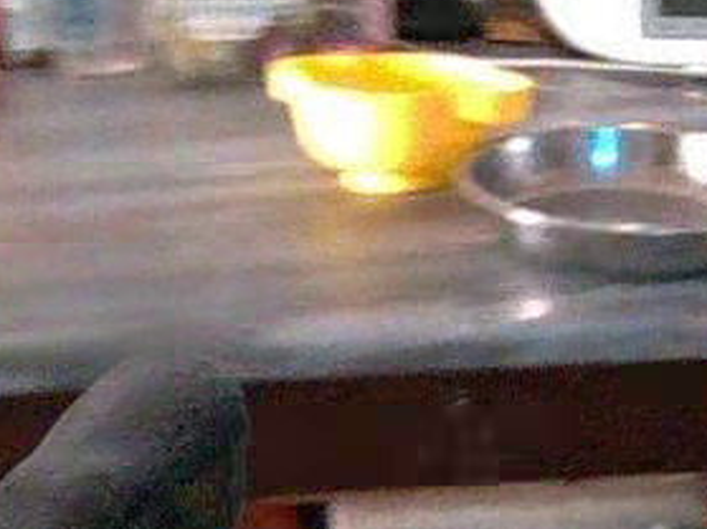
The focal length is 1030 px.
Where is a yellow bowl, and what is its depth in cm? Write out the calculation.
Position in the image: (394, 122)
Edge pixels: (292, 124), (515, 124)
Size in pixels = 515 - 292 = 223 px
Actual size: about 11.5 cm
Depth = focal length * actual size / size in pixels = 1030 * 11.5 / 223 = 53.1 cm
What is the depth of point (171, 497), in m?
0.081
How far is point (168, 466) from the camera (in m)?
0.081
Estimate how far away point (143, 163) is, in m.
0.576
